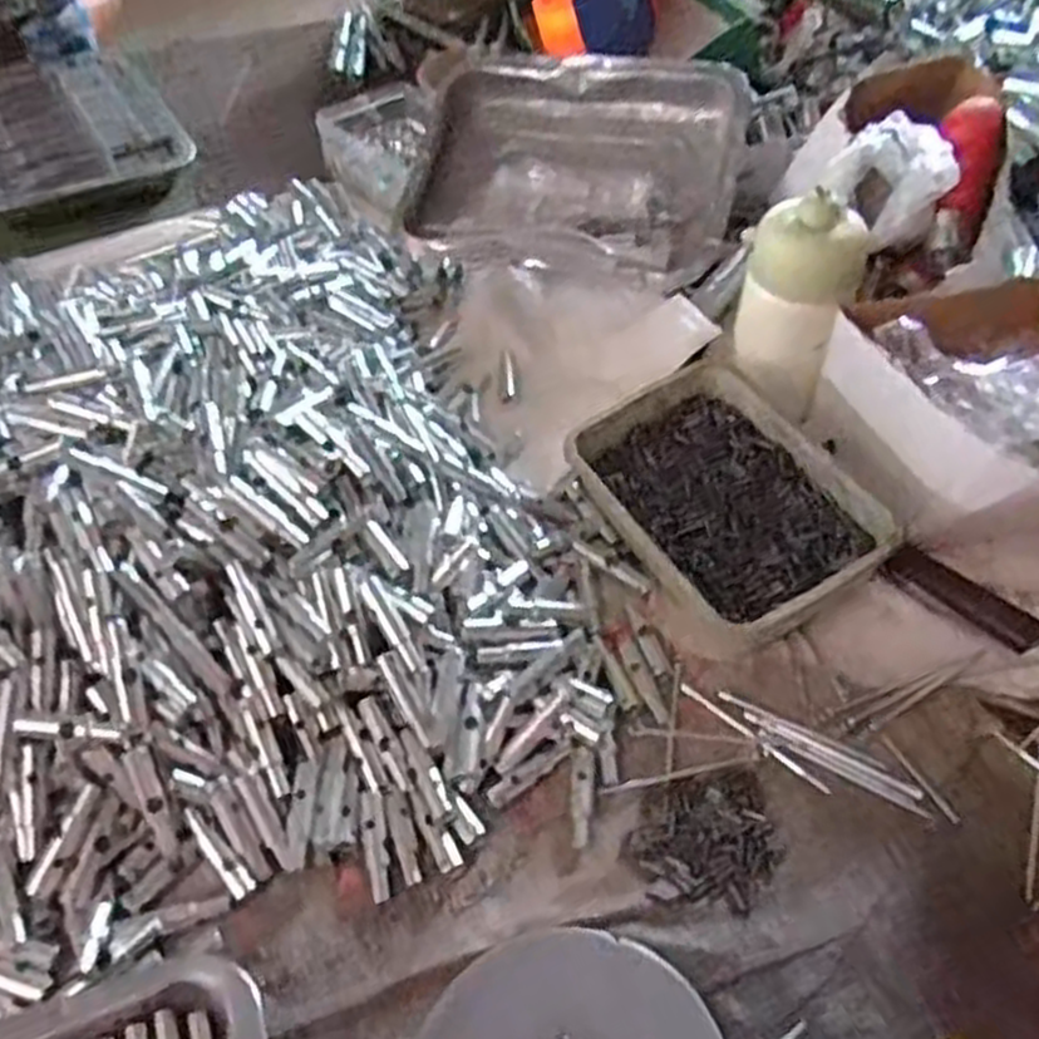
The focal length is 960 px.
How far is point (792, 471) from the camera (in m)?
0.537
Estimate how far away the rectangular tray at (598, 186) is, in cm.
73.7
